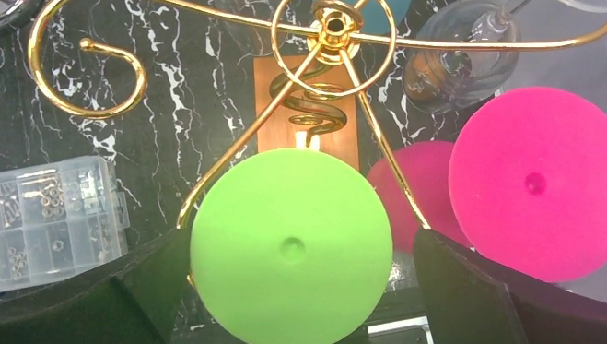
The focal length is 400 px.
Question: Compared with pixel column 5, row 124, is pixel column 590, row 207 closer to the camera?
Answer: Yes

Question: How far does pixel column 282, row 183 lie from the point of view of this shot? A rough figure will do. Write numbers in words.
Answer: Fourteen centimetres

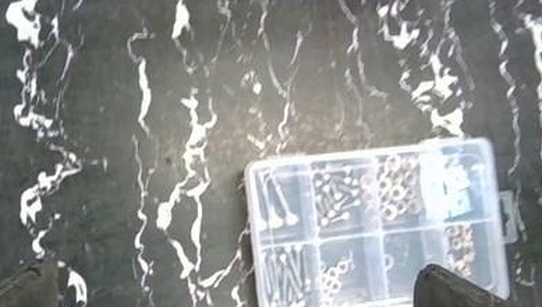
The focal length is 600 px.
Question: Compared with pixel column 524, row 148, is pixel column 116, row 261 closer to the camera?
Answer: Yes

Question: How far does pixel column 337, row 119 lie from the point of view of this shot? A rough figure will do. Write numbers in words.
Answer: Fifty-two centimetres

